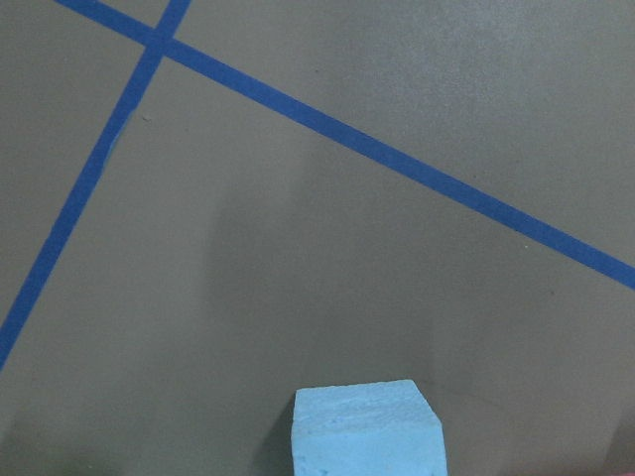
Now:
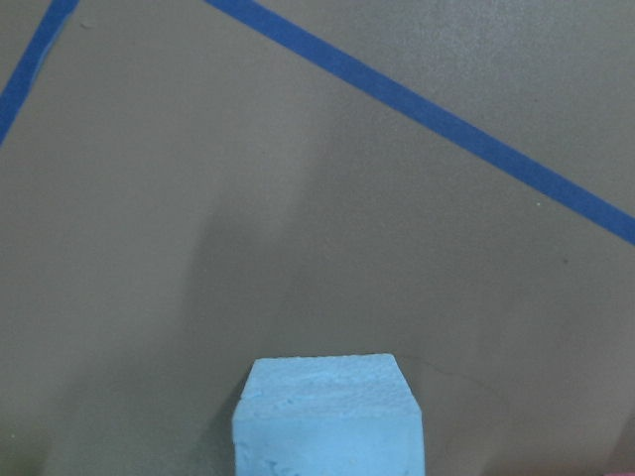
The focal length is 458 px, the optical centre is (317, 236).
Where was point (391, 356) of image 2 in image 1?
[411, 381]
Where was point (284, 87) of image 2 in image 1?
[310, 161]
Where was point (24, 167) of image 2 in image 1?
[97, 235]
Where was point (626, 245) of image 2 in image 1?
[602, 277]
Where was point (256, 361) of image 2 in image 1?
[297, 391]
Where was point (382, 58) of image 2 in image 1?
[389, 133]
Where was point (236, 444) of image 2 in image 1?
[295, 458]
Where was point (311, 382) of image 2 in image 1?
[347, 405]
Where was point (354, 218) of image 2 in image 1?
[374, 265]
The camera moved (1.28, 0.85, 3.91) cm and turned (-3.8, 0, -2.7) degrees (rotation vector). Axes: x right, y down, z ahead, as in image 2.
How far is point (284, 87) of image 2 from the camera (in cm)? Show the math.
In image 1: (310, 161)
Lens distortion: small
Without the rotation = (310, 161) rotated by (3.8, 0, 2.7) degrees = (314, 129)
Disparity in y = 129 - 87 = 42 px
Pixels from centre = 129 - 236 = -107 px
Depth = (focal length * move down - pixels from centre * move ahead) / disparity = (458 * 0.85 - (-107) * 3.91) / 42 = (389.3 - (-418.37)) / 42 = 807.67 / 42 = 19.2 cm
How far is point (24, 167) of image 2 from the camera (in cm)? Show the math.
In image 1: (97, 235)
Lens distortion: small
Without the rotation = (97, 235) rotated by (3.8, 0, 2.7) degrees = (97, 194)
Disparity in x = 97 - 24 = 73 px
Pixels from centre = 97 - 317 = -220 px
Depth = (focal length * move right - pixels from centre * move ahead) / disparity = (458 * 1.28 - (-220) * 3.91) / 73 = (586.24 - (-860.2)) / 73 = 1446.44 / 73 = 19.8 cm
